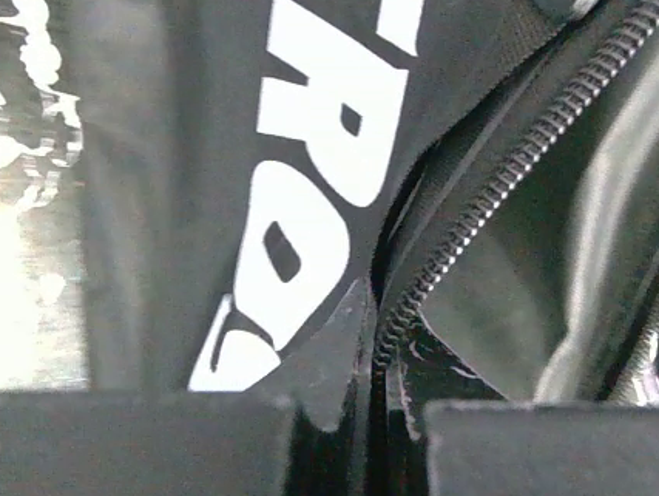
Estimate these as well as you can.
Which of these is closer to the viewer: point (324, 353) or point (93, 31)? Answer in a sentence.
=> That's point (324, 353).
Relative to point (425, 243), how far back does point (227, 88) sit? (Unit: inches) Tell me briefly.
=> Close to 4.7 in.
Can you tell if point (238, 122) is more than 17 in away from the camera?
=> No.
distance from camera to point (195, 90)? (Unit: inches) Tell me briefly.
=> About 8.7 in.
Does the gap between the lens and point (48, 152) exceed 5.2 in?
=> Yes.
